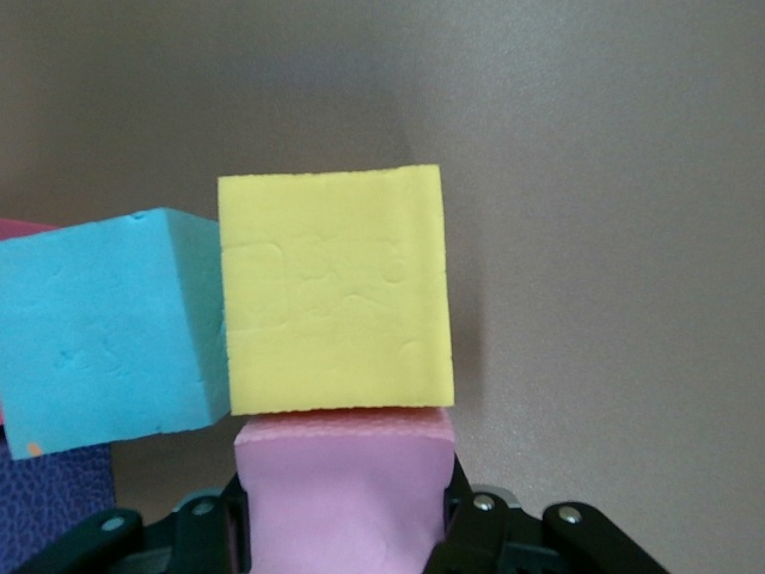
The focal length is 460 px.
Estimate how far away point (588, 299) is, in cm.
17.7
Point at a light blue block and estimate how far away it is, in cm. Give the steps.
Location: (112, 335)
Endpoints: (93, 222), (130, 438)
Size in the image = sqrt((130 - 93)**2 + (438 - 222)**2) = 219 px
Real size ~ 5.9 cm
Depth = focal length * real size / size in the image = 460 * 5.9 / 219 = 12.4 cm
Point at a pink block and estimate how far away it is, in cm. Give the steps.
Location: (343, 484)
Endpoints: (246, 490), (442, 490)
Size in the image = 442 - 246 = 196 px
Real size ~ 5.1 cm
Depth = focal length * real size / size in the image = 460 * 5.1 / 196 = 12.0 cm
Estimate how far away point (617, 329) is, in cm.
17.6
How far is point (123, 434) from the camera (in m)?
0.12
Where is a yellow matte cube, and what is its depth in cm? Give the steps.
Location: (332, 262)
Endpoints: (329, 174), (342, 407)
Size in the image = sqrt((342 - 329)**2 + (407 - 174)**2) = 233 px
Real size ~ 6.1 cm
Depth = focal length * real size / size in the image = 460 * 6.1 / 233 = 12.0 cm
